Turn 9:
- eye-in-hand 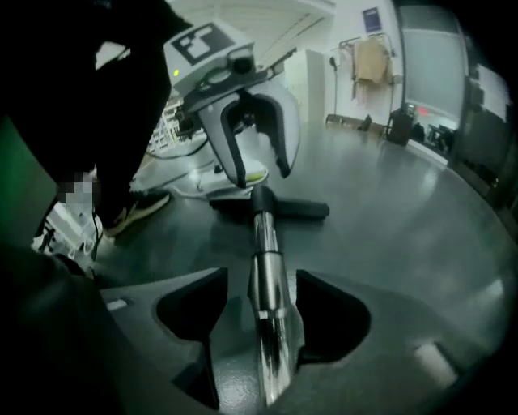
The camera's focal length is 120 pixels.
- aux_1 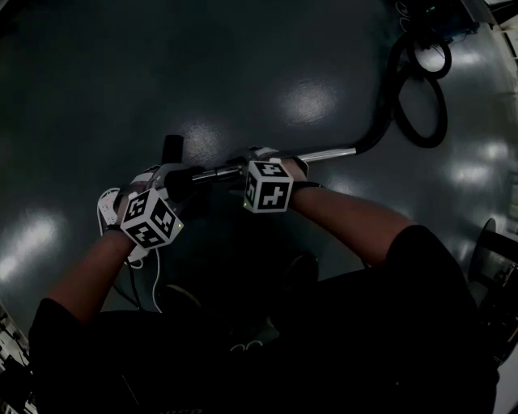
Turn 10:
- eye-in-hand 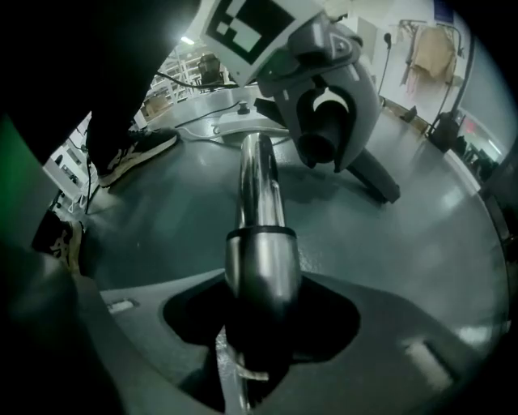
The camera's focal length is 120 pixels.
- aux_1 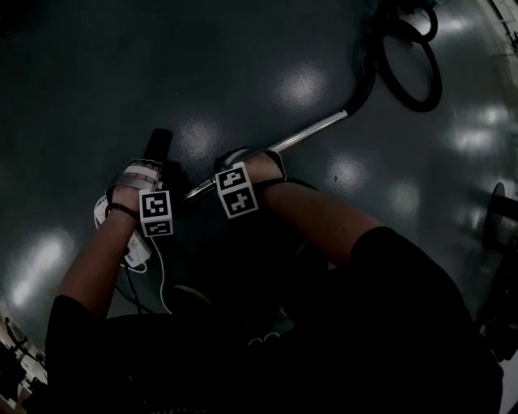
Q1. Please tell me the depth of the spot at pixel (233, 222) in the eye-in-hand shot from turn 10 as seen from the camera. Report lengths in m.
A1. 0.143 meters

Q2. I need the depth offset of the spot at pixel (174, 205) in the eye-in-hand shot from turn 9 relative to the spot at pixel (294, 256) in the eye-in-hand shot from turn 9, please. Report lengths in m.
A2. 0.161 meters

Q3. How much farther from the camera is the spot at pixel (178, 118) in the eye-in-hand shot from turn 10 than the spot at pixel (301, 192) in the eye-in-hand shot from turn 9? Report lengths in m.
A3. 0.139 meters

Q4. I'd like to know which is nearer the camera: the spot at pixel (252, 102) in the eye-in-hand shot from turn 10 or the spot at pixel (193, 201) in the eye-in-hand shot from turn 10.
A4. the spot at pixel (193, 201) in the eye-in-hand shot from turn 10

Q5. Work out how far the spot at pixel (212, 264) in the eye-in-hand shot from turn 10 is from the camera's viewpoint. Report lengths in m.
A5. 0.117 meters

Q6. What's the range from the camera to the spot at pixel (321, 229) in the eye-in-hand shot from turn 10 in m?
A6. 0.132 meters

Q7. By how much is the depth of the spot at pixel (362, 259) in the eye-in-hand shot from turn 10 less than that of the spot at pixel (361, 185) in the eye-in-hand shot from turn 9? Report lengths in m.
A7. 0.222 meters

